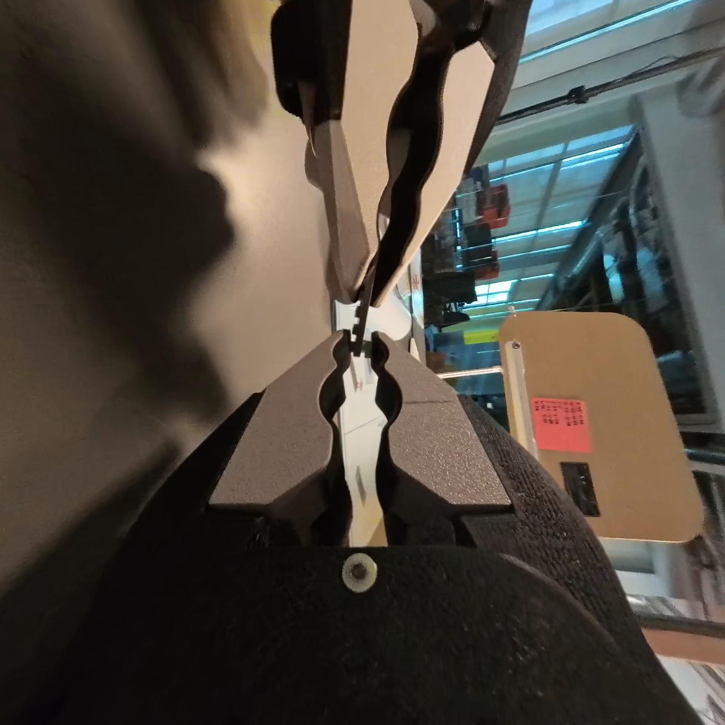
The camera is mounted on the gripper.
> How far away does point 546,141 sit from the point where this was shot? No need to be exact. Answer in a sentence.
Along the camera's viewing axis, point 546,141 is 3.1 m out.
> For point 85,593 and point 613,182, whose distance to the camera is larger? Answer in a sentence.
Of the two, point 85,593 and point 613,182, the farther is point 613,182.
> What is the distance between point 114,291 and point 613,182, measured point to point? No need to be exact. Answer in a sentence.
The direct distance between point 114,291 and point 613,182 works out to 5.6 m.
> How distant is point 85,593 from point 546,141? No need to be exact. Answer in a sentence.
Between point 546,141 and point 85,593, the distance is 4.2 m.
